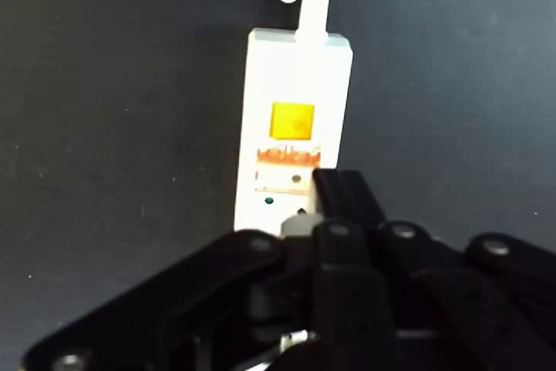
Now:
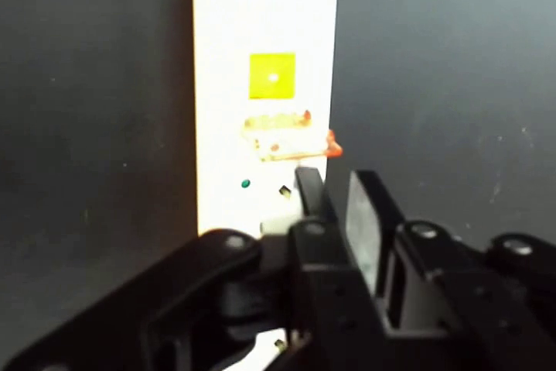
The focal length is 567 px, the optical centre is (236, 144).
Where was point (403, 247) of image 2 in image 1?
on the gripper
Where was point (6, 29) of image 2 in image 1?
[112, 58]
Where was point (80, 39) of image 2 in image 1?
[162, 71]
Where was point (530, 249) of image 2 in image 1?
on the gripper
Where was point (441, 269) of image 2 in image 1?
on the gripper
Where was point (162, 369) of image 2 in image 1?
on the gripper
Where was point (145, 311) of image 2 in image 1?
on the gripper
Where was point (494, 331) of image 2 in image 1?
on the gripper
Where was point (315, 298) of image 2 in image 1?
on the gripper
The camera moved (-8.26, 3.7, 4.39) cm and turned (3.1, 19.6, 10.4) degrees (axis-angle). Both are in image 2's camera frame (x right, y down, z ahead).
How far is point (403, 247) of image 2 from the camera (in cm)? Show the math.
Match in image 1: it moves with the camera, so can't triangulate
Estimated depth ≈ 12.3 cm
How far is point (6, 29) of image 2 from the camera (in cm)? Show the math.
Match in image 1: (112, 58)
Lens distortion: small
Without the rotation = (112, 58) rotated by (-3.1, -19.6, -10.4) degrees = (-128, 125)
Parallax in x = -128 - 6 = -134 px
Pixels from centre = -128 - 236 = -364 px
Depth = (focal length × move right - pixels from centre × move ahead) / parallax = (567 × (-8.26) - (-364) × 4.39) / (-134) = (-4683.42 - (-1597.96)) / (-134) = -3085.46 / (-134) = 23.0 cm
